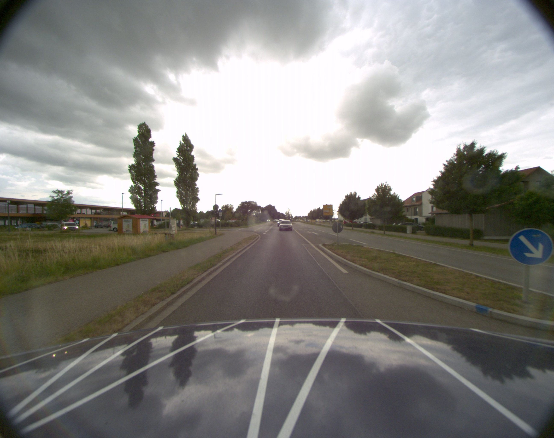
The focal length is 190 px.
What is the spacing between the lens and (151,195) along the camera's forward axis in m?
31.4

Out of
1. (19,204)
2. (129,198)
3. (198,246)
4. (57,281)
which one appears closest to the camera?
(57,281)

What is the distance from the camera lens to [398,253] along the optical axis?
932 cm

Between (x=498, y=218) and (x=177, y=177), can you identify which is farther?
(x=177, y=177)

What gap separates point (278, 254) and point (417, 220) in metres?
55.8

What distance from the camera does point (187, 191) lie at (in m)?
29.8

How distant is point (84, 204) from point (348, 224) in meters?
91.8

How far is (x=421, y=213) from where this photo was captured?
49319 mm

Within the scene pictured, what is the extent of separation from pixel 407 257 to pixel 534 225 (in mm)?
19841

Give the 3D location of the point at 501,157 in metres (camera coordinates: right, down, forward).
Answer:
(13.98, -3.99, 12.18)

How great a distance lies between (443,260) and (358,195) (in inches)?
1232

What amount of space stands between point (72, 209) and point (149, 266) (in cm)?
3876

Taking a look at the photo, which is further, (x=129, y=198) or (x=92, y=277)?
(x=129, y=198)

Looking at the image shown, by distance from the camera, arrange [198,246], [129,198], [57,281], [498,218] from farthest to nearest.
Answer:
[129,198]
[498,218]
[198,246]
[57,281]

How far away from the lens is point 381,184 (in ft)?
84.3

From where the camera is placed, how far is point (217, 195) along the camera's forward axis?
1882cm

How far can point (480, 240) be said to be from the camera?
19071 millimetres

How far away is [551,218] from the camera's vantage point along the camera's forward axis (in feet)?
57.2

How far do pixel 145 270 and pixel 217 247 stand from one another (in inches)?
201

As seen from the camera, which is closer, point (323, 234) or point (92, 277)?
point (92, 277)

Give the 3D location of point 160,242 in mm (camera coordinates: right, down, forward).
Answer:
(-6707, 1206, 11106)

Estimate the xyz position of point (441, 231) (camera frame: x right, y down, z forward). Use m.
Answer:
(19.59, 1.20, 23.25)

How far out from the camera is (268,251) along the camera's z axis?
1007 centimetres
